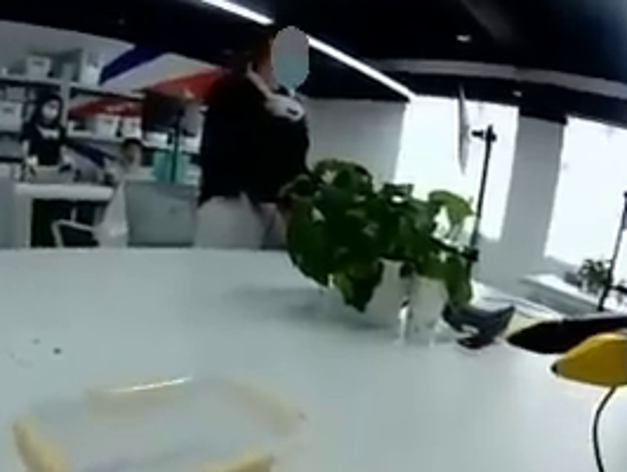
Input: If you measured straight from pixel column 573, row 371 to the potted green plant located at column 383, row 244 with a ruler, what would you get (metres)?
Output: About 0.617m, straight-line.
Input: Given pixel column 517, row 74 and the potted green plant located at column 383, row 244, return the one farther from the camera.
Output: The farther one is pixel column 517, row 74.
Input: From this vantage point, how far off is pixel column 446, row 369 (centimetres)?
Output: Depth: 76.0cm.
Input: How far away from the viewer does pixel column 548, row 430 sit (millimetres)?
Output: 595mm, roughly.
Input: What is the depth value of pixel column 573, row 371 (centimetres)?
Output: About 23.8cm.
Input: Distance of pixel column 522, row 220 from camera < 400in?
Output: Yes
